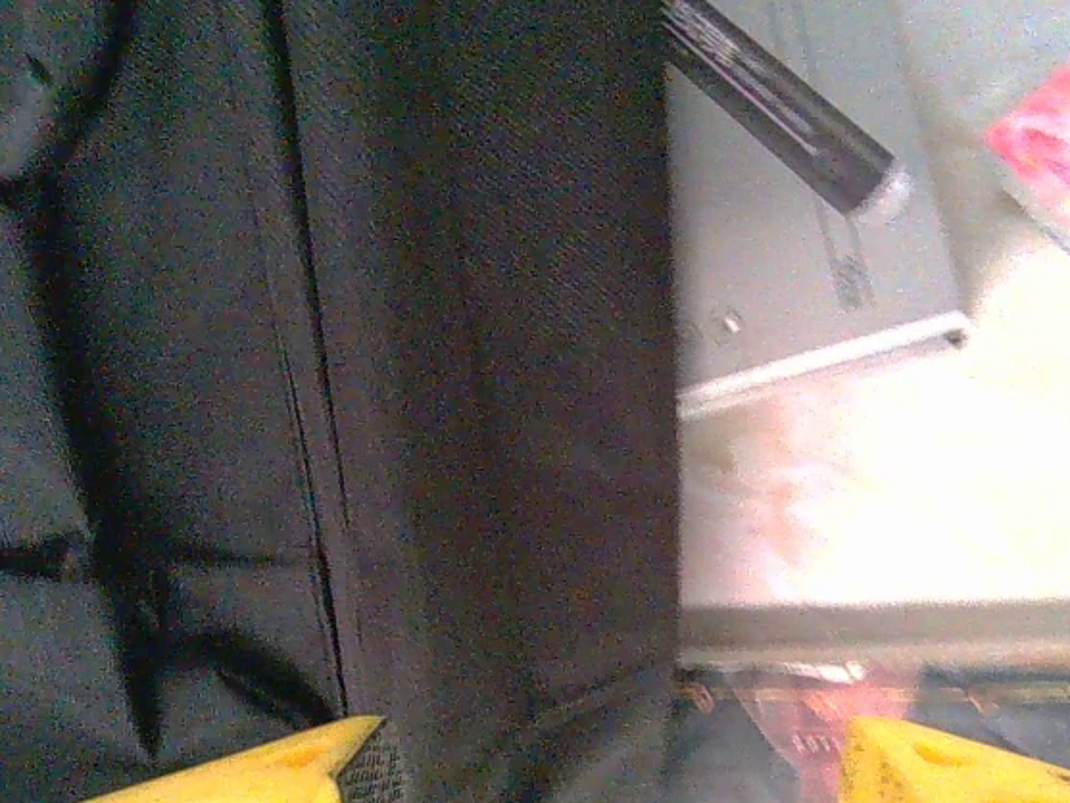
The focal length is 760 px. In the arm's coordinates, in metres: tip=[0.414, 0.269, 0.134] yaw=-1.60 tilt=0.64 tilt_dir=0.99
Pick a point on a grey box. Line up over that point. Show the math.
Grey box: at (796, 287)
Spot straight below the gripper: (867, 552)
Gap right in the picture ≈ -0.008 m
Gap up in the picture ≈ 0.064 m
Picture right, in the arm's axes = (cos(yaw), sin(yaw)) = (cos(-1.60), sin(-1.60)) = (-0.029, -1.000)
Picture up, in the arm's axes = (-sin(yaw), cos(yaw)) = (1.000, -0.029)
Move = gap right * picture right + gap up * picture up = -0.008 * (-0.029, -1.000) + 0.064 * (1.000, -0.029) = (0.064, 0.006) m
Target = tip + move = (0.414, 0.269) + (0.064, 0.006) = (0.478, 0.275) m
Length of the move = sqrt(0.064^2 + 0.006^2) = 0.064 m
Lined up to begin with (within 0.02 m)? 0.064 >= 0.02, so no
